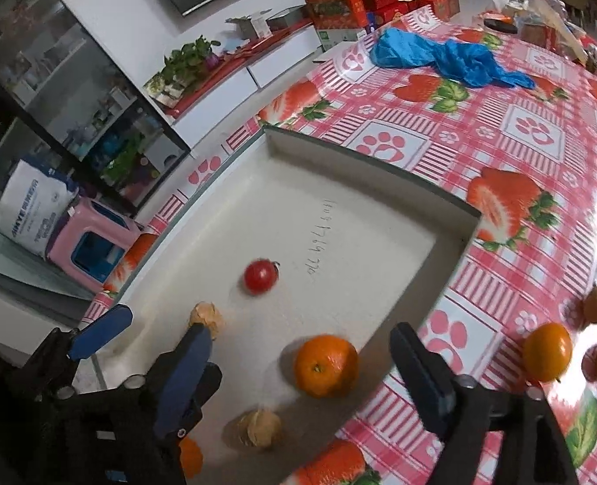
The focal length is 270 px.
Q: In this picture, how far from the camera is pixel (130, 233)?
[A] 511 millimetres
[B] 1018 millimetres
A: [B]
Q: So how far away from us is pixel (128, 61) in this picture?
[A] 1600 millimetres
[B] 1023 millimetres
A: [B]
Q: i need the depth for pixel (102, 160)
[A] 9010 millimetres
[B] 4416 millimetres
[C] 1060 millimetres
[D] 2164 millimetres
A: [C]
Q: Any idea how far pixel (128, 61) is from pixel (91, 236)?
[A] 478 millimetres
[B] 228 millimetres
[C] 1004 millimetres
[D] 108 millimetres
A: [C]
Q: How far does the camera sit from pixel (133, 270)?
[A] 388 millimetres
[B] 219 millimetres
A: [B]
Q: Does pixel (91, 236) appear closer to the camera than pixel (211, 68) in this picture?
[A] No
[B] Yes
A: [B]
Q: Calculate the distance from pixel (102, 160) to pixel (211, 68).
[A] 485 millimetres
[B] 815 millimetres
[C] 288 millimetres
A: [B]
